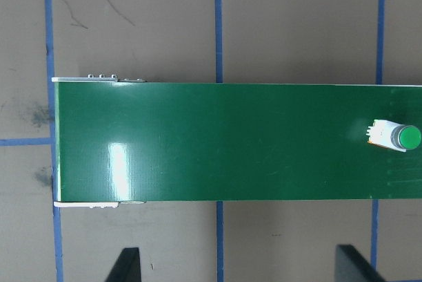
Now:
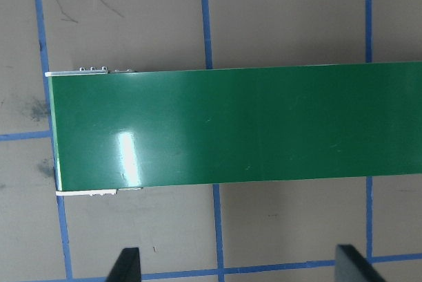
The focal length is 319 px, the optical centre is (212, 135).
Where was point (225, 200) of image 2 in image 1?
[229, 217]
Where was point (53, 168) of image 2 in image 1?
[51, 177]
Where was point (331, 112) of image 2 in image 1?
[342, 132]
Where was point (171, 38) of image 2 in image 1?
[182, 49]
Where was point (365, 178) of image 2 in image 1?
[371, 201]
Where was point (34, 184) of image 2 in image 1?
[30, 193]
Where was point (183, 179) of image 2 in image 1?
[188, 194]
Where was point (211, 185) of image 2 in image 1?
[214, 202]
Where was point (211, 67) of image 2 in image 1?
[221, 81]
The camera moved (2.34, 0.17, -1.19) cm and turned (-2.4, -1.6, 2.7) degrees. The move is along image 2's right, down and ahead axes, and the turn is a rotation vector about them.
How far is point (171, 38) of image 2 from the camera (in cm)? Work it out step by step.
Match in image 1: (182, 49)
Lens distortion: small
With the camera's turn undone = (182, 49) rotated by (2.4, 1.6, -2.7) degrees = (186, 36)
Disparity in x = 186 - 171 = 15 px
Pixels from centre = 186 - 212 = -26 px
Depth = (focal length * move right - pixels from centre * move ahead) / disparity = (319 * 2.34 - (-26) * (-1.19)) / 15 = (746.46 - 30.94) / 15 = 715.52 / 15 = 47.7 cm
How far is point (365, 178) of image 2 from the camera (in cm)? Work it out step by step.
Match in image 1: (371, 201)
Lens distortion: small
With the camera's turn undone = (371, 201) rotated by (2.4, 1.6, -2.7) degrees = (384, 180)
Disparity in x = 384 - 365 = 19 px
Pixels from centre = 384 - 212 = 172 px
Depth = (focal length * move right - pixels from centre * move ahead) / disparity = (319 * 2.34 - 172 * (-1.19)) / 19 = (746.46 - (-204.68)) / 19 = 951.14 / 19 = 50.1 cm
